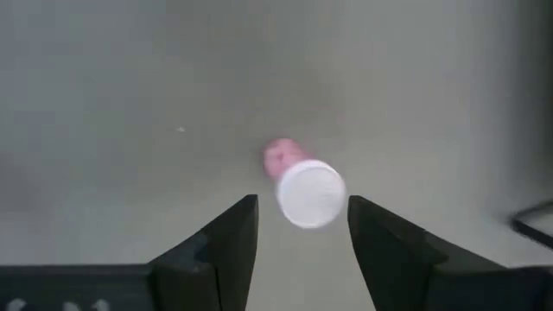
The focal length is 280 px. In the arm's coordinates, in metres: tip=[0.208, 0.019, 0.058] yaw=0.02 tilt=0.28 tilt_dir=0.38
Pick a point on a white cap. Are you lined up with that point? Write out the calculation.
White cap: at (323, 193)
Going straight down, the gripper lands at: (304, 206)
Gap right in the image ≈ 0.003 m
Gap up in the image ≈ 0.008 m
Image right, in the arm's axes = (cos(yaw), sin(yaw)) = (cos(0.02), sin(0.02)) = (1.000, 0.020)
Image up, in the arm's axes = (-sin(yaw), cos(yaw)) = (-0.020, 1.000)
Move = gap right × image right + gap up × image up = 0.003 × (1.000, 0.020) + 0.008 × (-0.020, 1.000) = (0.003, 0.008) m
Target = tip + move = (0.208, 0.019) + (0.003, 0.008) = (0.211, 0.027) m
Distance to move = √(0.003² + 0.008²) = 0.009 m
Lined up (within 0.02 m)? 0.009 < 0.02, so yes
